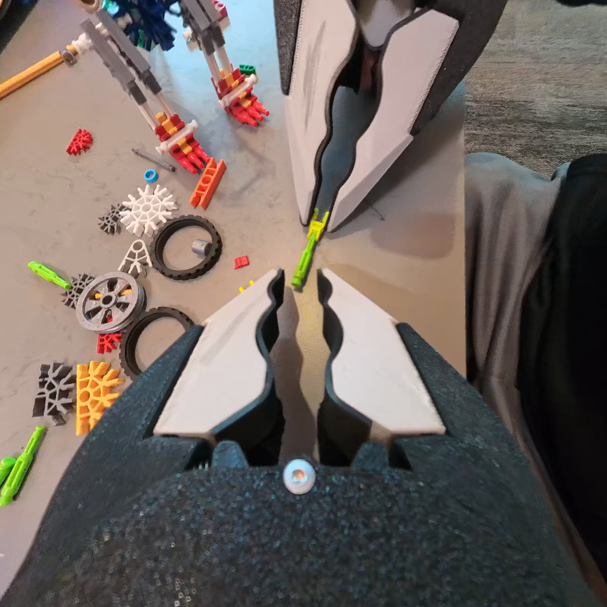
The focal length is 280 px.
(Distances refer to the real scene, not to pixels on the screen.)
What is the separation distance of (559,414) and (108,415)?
0.24 metres

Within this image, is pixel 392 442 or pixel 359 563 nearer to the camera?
pixel 359 563

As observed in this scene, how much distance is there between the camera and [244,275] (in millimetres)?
172

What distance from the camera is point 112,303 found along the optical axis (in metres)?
0.17

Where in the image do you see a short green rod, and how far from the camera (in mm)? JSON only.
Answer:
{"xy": [305, 260], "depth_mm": 162}

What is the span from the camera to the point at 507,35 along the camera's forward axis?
3.796 feet

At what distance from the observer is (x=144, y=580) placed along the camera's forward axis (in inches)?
1.59

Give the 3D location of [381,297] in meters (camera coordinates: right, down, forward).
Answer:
(0.045, -0.004, 0.159)

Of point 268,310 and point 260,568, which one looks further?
point 268,310

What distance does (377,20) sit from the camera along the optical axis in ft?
0.43

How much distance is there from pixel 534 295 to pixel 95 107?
0.39m

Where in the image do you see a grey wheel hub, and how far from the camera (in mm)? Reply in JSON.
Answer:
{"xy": [110, 301], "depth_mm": 171}

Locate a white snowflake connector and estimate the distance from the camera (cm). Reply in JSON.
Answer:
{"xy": [148, 209], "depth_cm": 19.0}

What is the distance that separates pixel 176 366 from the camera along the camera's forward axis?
79 millimetres

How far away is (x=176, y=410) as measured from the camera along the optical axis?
68mm

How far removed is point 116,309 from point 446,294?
19.3 cm

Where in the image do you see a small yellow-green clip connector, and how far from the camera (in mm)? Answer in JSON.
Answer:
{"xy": [317, 226], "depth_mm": 167}

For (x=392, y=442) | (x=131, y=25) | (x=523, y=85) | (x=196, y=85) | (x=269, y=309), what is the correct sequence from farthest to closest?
(x=523, y=85)
(x=196, y=85)
(x=131, y=25)
(x=269, y=309)
(x=392, y=442)

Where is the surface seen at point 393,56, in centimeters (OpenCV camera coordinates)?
(3.9, -10.7, 11.8)

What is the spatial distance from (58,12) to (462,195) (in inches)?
16.52

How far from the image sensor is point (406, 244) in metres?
0.17
